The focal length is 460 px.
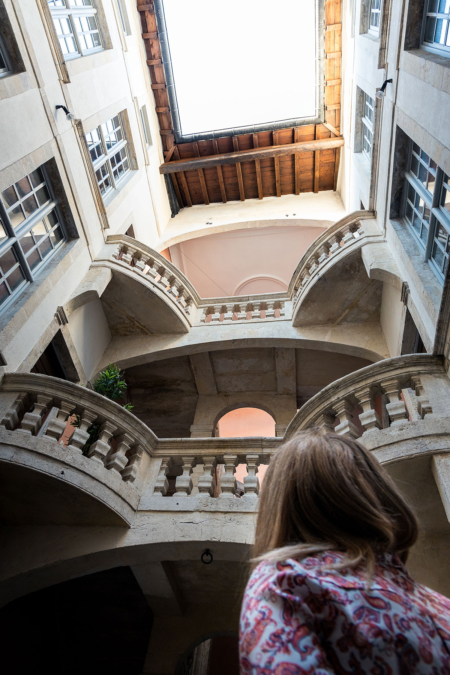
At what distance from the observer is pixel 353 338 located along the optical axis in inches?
355

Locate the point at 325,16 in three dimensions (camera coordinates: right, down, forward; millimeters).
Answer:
(2718, -8660, 12492)

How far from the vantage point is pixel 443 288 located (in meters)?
4.91

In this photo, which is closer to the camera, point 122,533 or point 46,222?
point 122,533

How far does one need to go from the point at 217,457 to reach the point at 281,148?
10.6 metres

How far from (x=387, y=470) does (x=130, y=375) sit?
23.9 ft

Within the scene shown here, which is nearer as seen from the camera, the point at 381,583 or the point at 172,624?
the point at 381,583

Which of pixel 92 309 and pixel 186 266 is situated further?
pixel 186 266

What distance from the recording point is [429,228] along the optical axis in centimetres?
609

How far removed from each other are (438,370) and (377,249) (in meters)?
3.11

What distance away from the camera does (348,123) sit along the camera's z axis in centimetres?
1222

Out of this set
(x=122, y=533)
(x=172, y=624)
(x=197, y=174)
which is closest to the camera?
(x=122, y=533)

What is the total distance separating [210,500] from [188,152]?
12.4 m

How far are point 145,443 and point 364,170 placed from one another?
25.0ft

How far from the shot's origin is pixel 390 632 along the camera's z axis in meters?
1.09

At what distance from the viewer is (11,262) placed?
6691 mm

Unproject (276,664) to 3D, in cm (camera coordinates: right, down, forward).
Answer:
(11, 73, 103)

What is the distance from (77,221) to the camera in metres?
8.38

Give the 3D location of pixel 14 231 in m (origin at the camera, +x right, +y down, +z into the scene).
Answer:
(-3.07, -1.55, 6.76)

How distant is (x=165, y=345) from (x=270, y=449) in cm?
403

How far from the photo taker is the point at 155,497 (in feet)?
18.4

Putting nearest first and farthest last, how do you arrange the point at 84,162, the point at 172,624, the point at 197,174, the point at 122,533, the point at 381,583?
the point at 381,583 < the point at 122,533 < the point at 172,624 < the point at 84,162 < the point at 197,174

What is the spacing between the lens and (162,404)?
11.1 m
